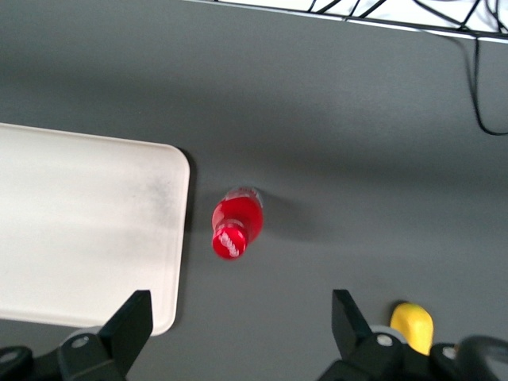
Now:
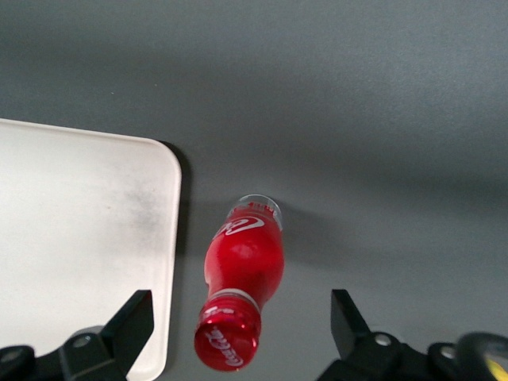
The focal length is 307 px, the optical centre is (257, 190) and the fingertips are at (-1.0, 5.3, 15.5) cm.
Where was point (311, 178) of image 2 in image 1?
[284, 172]
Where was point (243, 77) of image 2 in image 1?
[234, 101]
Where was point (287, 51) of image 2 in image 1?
[265, 84]
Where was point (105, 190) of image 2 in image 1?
[131, 183]
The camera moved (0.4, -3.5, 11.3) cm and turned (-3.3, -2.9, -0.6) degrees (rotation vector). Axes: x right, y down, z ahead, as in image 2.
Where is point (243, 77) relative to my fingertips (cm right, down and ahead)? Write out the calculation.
Match in image 1: (234, 101)
Lens distortion: small
With the camera's turn undone = (234, 101) rotated by (3.3, 2.9, 0.6) degrees = (250, 82)
Disparity in x = 250 - 243 = 7 px, too small to triangulate
Depth by eye ~ 28.2 cm
Right of the camera = (x - centre x) * depth / focal length = (243 - 257) * 28.2 / 307 = -1.3 cm
Down from the camera = (y - centre y) * depth / focal length = (77 - 190) * 28.2 / 307 = -10.4 cm
From the fingertips = (right, down, depth) - fingertips = (-1.3, -10.4, 28.2) - (-1.0, 5.3, 15.5) = (-0.3, -15.7, 12.7) cm
Would the fingertips close on that exact spot? no
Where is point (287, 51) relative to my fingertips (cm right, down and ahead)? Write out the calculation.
Match in image 1: (265, 84)
Lens distortion: small, but the parallax is too slight for a reliable depth
Depth by eye ~ 27.7 cm
Right of the camera ~ 2.7 cm
Down from the camera ~ -12.7 cm
From the fingertips = (right, down, depth) - fingertips = (2.7, -12.7, 27.7) - (-1.0, 5.3, 15.5) = (3.7, -18.0, 12.2) cm
Would the fingertips close on that exact spot? no
